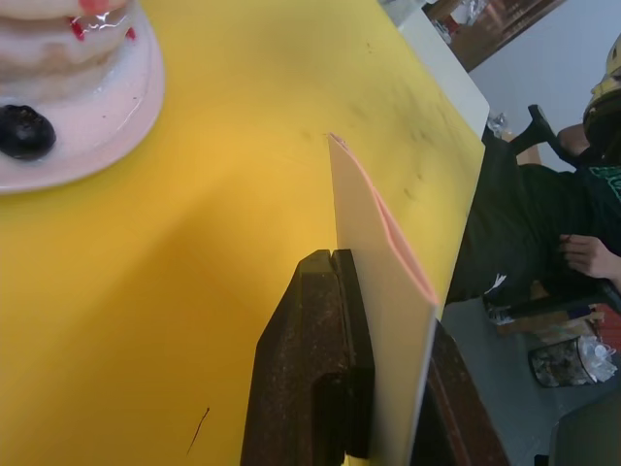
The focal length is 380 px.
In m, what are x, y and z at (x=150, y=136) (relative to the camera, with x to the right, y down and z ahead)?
(-0.062, -0.036, 0.149)

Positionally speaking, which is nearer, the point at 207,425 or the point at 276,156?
the point at 207,425

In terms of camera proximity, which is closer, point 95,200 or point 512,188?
point 95,200

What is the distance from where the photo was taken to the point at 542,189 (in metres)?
0.95

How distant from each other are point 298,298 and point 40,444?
7.7 cm

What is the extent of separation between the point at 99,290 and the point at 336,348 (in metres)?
0.08

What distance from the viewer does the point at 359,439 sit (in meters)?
0.06

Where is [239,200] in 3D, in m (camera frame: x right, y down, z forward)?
(-0.030, -0.012, 0.163)

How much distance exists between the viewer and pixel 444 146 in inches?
13.73

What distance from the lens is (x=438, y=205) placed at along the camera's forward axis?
28.7cm

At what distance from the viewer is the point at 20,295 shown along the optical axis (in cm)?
10.0

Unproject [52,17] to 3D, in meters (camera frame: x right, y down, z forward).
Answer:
(-0.062, -0.050, 0.092)

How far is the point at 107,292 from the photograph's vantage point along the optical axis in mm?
113

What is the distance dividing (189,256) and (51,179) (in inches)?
1.87

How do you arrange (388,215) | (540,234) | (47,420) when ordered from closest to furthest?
1. (388,215)
2. (47,420)
3. (540,234)

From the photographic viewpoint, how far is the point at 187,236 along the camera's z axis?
0.452 ft

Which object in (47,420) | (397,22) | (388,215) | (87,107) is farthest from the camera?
(397,22)

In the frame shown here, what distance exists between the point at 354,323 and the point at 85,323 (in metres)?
0.08

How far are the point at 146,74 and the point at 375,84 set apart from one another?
21.2cm

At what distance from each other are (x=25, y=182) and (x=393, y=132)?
0.24 metres

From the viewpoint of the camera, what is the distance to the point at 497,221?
904 millimetres

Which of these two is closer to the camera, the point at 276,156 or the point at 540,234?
the point at 276,156

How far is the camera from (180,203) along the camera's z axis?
5.63 inches
